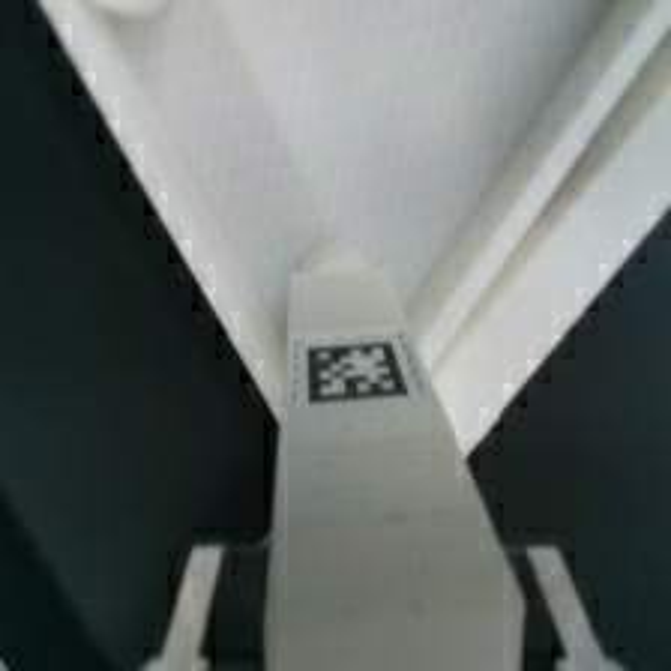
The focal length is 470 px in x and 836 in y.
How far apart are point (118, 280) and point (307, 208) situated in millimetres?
73

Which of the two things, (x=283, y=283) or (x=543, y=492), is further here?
(x=543, y=492)

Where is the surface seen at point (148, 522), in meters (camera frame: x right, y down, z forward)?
(-0.078, 0.044, 0.194)

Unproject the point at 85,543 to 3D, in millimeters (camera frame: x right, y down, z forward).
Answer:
(-104, 49, 194)

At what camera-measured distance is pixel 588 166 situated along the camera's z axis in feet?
0.515

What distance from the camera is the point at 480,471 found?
198mm

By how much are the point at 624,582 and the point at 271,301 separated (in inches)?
6.72

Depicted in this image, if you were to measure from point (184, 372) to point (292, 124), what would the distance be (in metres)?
0.069

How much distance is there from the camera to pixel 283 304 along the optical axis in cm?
18.1

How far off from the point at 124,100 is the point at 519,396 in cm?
15.7

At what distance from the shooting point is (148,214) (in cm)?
17.5

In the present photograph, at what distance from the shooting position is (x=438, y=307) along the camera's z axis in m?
0.163

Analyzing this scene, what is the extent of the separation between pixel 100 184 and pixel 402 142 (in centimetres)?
11.1

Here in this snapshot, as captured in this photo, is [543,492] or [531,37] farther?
[543,492]

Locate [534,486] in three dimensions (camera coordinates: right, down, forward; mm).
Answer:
(82, 37, 201)

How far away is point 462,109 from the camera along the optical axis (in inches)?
6.85

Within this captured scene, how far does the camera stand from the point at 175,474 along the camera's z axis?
7.54 inches

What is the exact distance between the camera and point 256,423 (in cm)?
19.0

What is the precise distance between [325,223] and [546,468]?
0.361ft

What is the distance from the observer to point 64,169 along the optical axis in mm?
171
